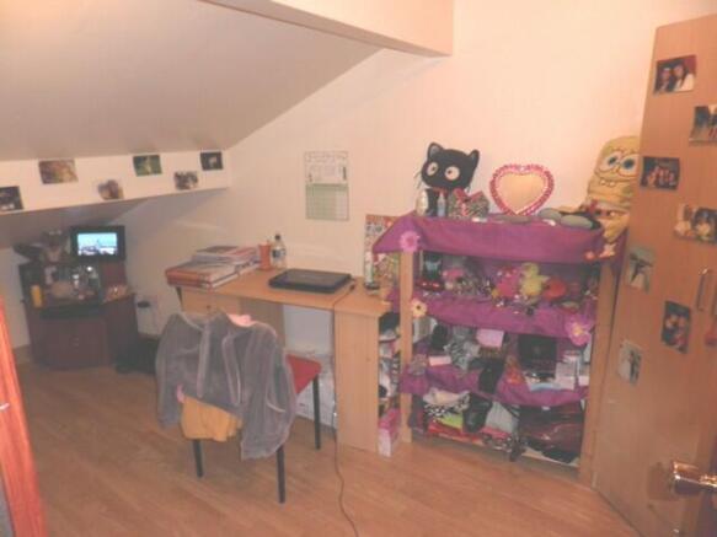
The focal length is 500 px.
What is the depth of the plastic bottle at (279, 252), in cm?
307.6
